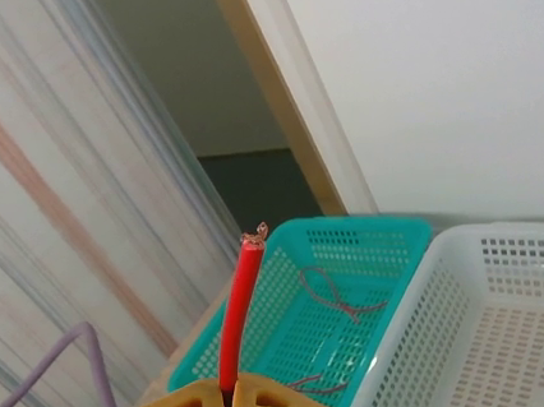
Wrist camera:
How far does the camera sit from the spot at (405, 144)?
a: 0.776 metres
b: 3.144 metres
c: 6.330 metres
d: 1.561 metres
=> a
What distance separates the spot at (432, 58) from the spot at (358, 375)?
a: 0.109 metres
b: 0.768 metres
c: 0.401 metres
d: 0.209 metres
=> c
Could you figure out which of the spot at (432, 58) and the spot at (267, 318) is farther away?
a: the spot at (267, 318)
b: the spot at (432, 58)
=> a
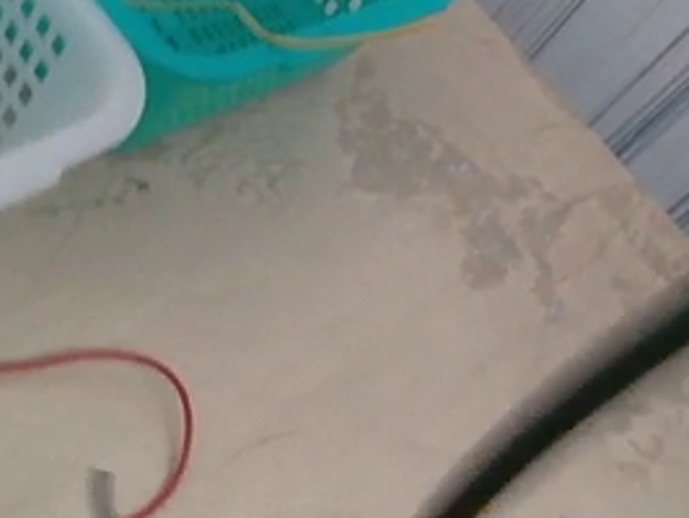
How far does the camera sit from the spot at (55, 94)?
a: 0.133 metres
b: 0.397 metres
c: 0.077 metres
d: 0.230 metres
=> b
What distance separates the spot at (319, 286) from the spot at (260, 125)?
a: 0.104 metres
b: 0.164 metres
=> a
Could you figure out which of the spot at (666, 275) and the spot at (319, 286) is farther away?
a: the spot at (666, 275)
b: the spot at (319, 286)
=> a
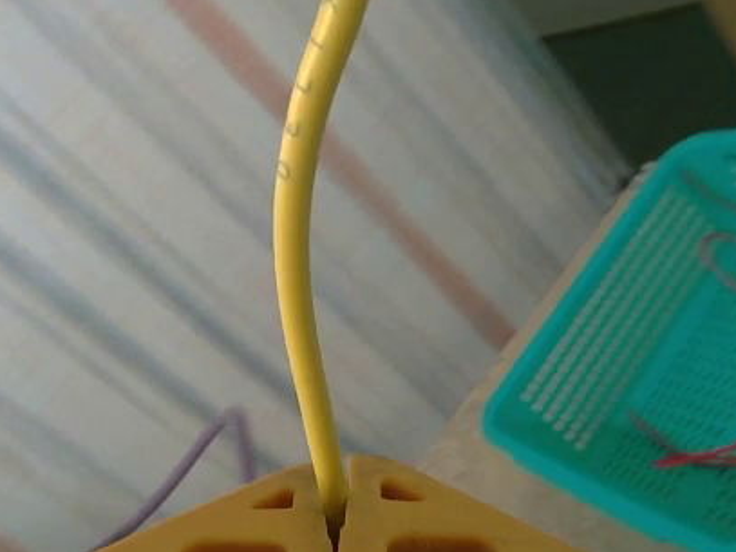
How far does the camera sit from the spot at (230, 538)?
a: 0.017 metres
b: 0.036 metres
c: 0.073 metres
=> c
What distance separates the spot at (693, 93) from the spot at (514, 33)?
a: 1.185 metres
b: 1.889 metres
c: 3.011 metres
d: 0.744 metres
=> b
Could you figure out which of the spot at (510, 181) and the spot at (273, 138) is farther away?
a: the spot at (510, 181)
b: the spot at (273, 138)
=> a
